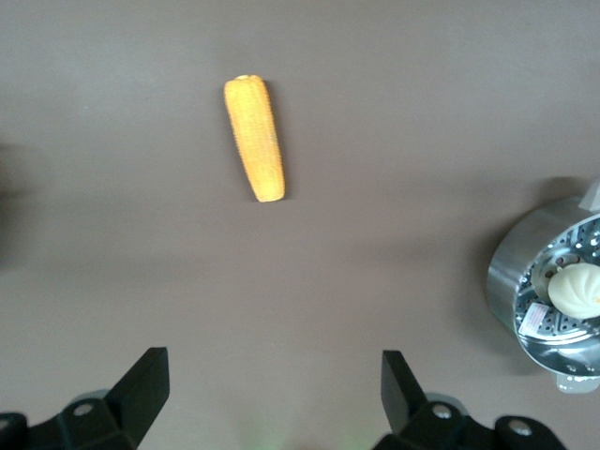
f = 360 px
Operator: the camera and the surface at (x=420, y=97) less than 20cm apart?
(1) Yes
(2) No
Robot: 2
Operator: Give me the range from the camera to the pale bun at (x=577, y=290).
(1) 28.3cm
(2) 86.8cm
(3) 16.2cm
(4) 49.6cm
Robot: 4
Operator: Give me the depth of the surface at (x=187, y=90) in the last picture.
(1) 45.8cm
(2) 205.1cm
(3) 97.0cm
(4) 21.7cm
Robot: 1
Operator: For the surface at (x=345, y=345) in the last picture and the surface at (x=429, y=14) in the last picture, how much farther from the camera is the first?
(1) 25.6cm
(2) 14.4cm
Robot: 2
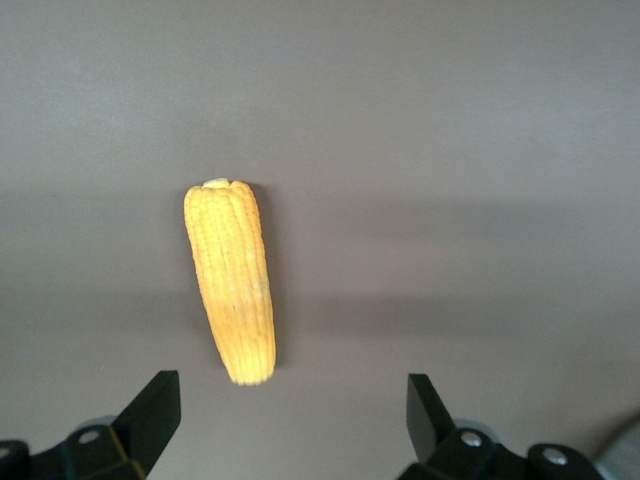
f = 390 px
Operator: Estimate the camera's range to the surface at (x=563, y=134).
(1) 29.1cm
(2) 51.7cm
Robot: 1
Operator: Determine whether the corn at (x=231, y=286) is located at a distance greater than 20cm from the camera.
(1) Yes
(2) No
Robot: 1
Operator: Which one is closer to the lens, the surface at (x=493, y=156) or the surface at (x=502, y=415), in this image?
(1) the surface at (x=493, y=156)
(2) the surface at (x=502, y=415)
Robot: 1
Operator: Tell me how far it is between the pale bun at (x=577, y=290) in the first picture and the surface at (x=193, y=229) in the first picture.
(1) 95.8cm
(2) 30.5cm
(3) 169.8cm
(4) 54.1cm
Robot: 4
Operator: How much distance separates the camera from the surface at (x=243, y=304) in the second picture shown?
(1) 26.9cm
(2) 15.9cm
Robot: 1
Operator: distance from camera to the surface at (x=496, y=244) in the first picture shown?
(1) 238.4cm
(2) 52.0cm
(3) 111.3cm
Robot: 2
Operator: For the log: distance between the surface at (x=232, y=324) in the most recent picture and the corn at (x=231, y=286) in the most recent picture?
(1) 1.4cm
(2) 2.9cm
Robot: 2
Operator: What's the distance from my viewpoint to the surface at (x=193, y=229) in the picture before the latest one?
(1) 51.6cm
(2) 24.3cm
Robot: 1
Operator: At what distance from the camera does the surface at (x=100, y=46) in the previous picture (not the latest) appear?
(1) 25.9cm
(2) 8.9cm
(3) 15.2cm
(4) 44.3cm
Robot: 4
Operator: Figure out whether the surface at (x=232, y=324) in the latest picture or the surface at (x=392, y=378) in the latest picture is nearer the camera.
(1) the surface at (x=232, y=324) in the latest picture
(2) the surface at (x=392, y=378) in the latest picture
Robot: 1
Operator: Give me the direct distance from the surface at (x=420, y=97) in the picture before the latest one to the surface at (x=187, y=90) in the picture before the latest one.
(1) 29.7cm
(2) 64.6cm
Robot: 1
